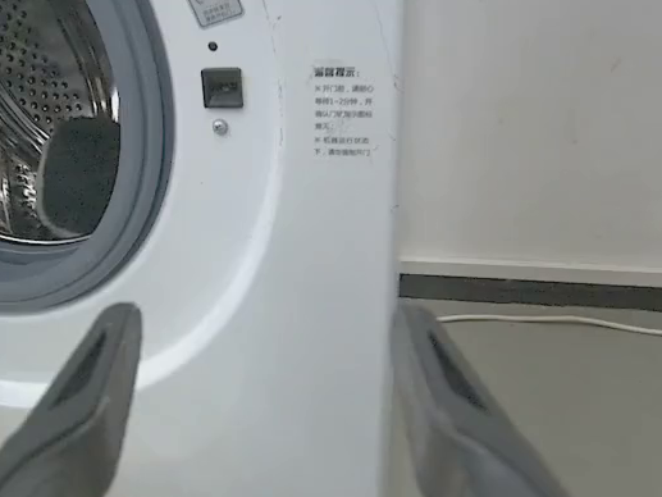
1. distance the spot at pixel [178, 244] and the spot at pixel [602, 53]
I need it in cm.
~62.8 cm
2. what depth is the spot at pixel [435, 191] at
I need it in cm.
Looks like 92.7 cm.
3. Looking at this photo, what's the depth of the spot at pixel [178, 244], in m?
The spot at pixel [178, 244] sits about 0.445 m away.
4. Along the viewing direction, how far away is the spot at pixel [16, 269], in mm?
Looks like 505 mm.
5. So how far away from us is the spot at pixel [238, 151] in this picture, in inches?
16.3 in from the camera.
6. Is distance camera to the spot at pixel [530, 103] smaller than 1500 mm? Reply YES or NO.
YES
